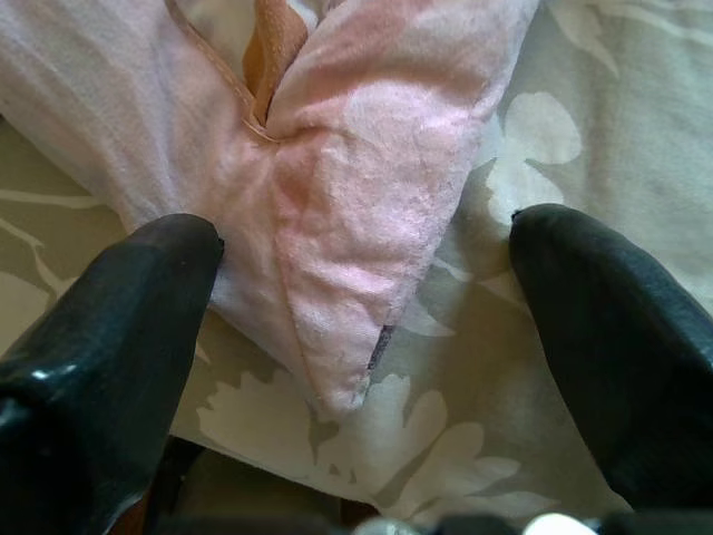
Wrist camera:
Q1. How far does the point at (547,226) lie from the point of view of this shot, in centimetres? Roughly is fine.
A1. 8 centimetres

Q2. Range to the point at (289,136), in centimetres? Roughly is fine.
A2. 9 centimetres

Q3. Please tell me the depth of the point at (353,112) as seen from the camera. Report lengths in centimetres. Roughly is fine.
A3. 8 centimetres

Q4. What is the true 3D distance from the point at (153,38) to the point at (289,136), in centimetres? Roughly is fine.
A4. 4 centimetres

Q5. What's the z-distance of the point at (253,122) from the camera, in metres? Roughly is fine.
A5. 0.10 metres

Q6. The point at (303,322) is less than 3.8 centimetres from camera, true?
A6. no

